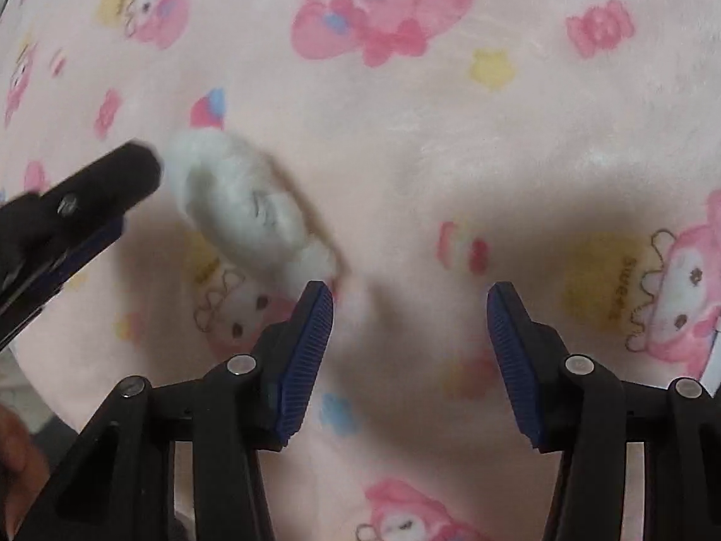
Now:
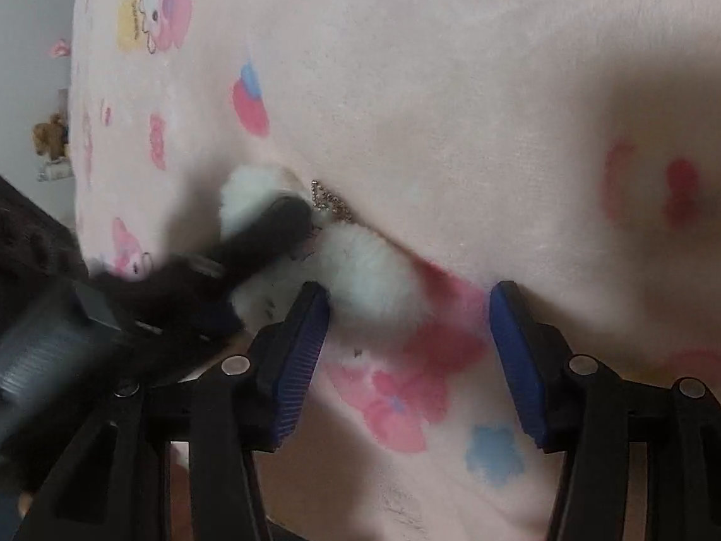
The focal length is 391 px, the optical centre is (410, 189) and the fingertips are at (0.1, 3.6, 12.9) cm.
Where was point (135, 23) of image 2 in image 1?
[121, 1]
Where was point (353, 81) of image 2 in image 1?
[305, 139]
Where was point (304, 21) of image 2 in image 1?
[286, 84]
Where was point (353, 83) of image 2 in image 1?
[304, 140]
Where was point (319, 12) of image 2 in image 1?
[295, 85]
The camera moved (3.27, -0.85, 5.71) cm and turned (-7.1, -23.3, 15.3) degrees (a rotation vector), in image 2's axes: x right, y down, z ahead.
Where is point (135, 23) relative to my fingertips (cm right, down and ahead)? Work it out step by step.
Match in image 1: (121, 1)
Lens distortion: too large to triangulate
Estimated depth ~ 21.3 cm
Right of the camera ~ -20.1 cm
Down from the camera ~ -12.1 cm
From the fingertips = (right, down, depth) - fingertips = (-20.1, -12.1, 21.3) - (0.1, 3.6, 12.9) = (-20.2, -15.7, 8.4) cm
Is that point where the fingertips would close? no
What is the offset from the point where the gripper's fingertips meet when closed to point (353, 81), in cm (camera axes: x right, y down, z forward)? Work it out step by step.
Match in image 1: (305, 139)
Lens distortion: small
Without the rotation = (305, 139) rotated by (7.1, 23.3, -15.3) degrees = (449, 99)
Parallax in x = 449 - 353 = 96 px
Pixels from centre = 449 - 410 = 39 px
Depth = (focal length * move right - pixels from centre * move ahead) / parallax = (391 * 3.27 - 39 * 5.71) / 96 = (1278.57 - 222.69) / 96 = 1055.88 / 96 = 11.0 cm
Right of the camera = (x - centre x) * depth / focal length = (353 - 410) * 11.0 / 391 = -1.6 cm
Down from the camera = (y - centre y) * depth / focal length = (81 - 189) * 11.0 / 391 = -3.0 cm
From the fingertips = (right, down, depth) - fingertips = (-1.6, -3.0, 11.0) - (0.1, 3.6, 12.9) = (-1.7, -6.6, -1.9) cm
Is that point where the fingertips would close? no
